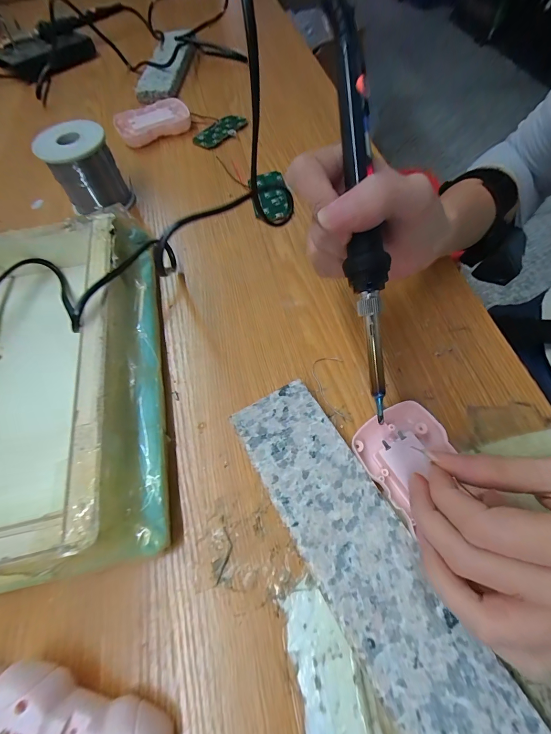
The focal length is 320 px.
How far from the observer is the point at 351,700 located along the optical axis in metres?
0.15

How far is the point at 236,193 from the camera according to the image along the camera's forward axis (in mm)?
334

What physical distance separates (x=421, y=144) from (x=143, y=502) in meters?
2.05

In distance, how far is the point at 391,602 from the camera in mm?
156

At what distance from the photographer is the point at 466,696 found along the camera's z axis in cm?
13.9

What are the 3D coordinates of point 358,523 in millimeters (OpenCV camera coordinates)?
(46, 86, 173)

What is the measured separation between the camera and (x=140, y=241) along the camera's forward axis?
0.28m

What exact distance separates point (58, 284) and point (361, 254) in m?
0.26

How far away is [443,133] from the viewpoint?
1.63 metres

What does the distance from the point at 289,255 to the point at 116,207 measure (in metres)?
0.16

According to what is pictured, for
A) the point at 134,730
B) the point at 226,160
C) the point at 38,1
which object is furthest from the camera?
the point at 38,1

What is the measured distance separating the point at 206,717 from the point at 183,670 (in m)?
0.02

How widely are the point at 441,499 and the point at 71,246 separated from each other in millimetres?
325

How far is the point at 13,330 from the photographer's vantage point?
0.26 metres

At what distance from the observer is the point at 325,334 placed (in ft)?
0.82

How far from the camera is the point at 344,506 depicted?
177 millimetres

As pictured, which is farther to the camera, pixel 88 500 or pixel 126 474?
pixel 126 474

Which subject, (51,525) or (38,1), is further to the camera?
(38,1)

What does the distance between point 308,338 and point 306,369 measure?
29 mm

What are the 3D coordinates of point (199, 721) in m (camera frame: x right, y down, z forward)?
(-0.037, 0.172, 0.153)

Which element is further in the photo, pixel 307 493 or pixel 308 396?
pixel 308 396

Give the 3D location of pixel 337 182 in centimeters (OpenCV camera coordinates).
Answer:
(3.3, -9.8, 16.7)

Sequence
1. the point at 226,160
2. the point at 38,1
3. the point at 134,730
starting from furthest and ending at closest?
the point at 38,1 > the point at 226,160 > the point at 134,730
